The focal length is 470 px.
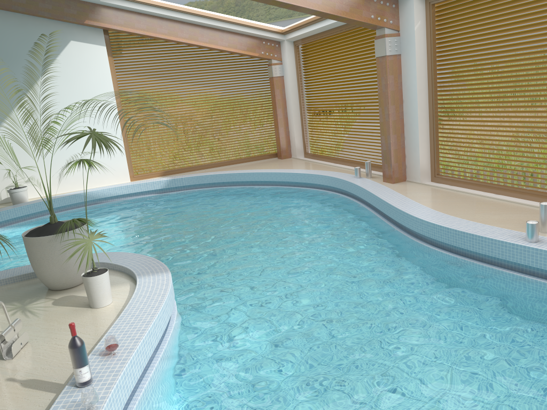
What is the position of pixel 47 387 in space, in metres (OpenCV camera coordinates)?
(-1.56, 1.27, 3.28)

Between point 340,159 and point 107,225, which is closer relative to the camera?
point 107,225

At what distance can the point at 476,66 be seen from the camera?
722cm

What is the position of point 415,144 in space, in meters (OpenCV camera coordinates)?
(2.43, -1.04, 8.10)

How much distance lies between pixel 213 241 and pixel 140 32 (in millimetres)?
6408

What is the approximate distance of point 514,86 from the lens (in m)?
6.63

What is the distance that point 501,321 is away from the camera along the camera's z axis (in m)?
3.97

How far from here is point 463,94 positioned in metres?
7.50

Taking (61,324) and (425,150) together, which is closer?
(61,324)

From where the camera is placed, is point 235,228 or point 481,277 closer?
point 481,277

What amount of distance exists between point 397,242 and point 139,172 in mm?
16511

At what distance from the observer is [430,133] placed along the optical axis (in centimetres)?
802

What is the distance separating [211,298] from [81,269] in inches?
56.3

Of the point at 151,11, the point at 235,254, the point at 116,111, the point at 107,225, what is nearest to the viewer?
the point at 235,254

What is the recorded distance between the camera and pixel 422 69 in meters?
7.77

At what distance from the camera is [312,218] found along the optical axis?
7.76 m

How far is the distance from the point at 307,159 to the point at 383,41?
4842mm

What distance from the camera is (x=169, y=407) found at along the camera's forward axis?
3332 millimetres

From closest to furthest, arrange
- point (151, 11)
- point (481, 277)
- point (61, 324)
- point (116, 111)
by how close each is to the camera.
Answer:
1. point (61, 324)
2. point (481, 277)
3. point (151, 11)
4. point (116, 111)

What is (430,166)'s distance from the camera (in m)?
8.18

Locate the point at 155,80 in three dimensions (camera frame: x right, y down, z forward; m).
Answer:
(-3.02, -3.18, 12.07)

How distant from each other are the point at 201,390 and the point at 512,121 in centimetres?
573

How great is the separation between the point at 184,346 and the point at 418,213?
353cm
